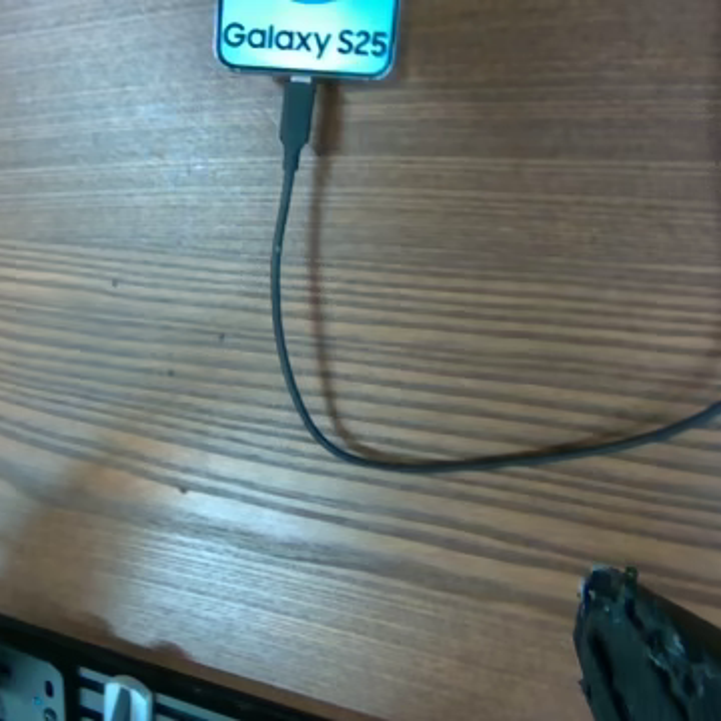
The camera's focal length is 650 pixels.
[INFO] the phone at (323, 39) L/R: right
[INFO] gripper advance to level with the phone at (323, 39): 207mm
